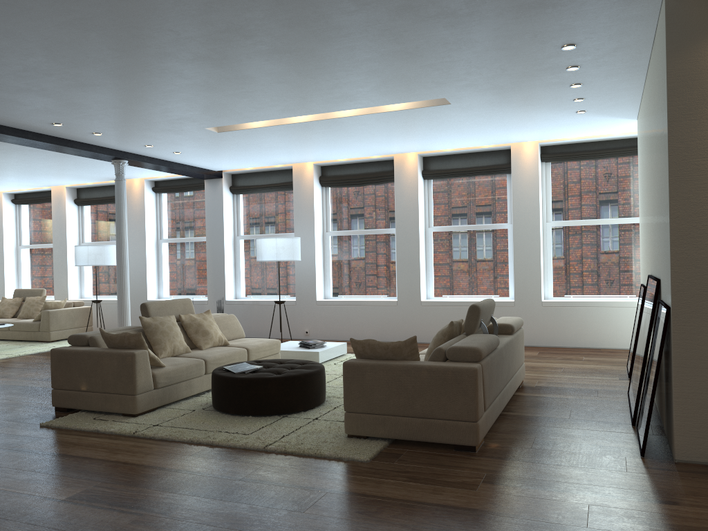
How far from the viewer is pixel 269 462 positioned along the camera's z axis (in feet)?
13.4

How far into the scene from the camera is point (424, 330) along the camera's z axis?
382 inches

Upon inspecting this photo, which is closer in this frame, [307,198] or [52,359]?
[52,359]

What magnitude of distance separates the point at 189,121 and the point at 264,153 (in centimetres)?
229

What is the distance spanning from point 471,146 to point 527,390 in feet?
14.1

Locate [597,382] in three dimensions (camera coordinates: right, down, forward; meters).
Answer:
(2.55, 1.22, 6.44)

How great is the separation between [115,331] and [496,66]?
14.5 feet

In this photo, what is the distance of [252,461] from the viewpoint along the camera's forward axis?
412cm

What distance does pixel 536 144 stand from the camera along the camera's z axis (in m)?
9.01

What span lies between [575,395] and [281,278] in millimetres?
6327

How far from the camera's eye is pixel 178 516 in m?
3.25

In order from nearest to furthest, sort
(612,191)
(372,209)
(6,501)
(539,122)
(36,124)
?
(6,501)
(36,124)
(539,122)
(612,191)
(372,209)

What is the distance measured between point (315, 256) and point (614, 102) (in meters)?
5.36

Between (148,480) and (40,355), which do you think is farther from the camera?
(40,355)

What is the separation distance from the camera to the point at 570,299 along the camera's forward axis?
9.17 metres

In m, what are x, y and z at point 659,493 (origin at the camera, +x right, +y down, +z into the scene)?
(1.69, 1.26, 3.40)

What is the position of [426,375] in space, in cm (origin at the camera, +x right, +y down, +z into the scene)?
(51, 77, 429)

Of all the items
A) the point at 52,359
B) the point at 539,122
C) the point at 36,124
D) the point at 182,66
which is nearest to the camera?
the point at 182,66

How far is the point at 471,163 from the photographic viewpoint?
967cm

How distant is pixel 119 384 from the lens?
211 inches

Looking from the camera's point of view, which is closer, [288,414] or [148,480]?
[148,480]

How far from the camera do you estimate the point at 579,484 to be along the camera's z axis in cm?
357

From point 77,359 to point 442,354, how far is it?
3.33 meters
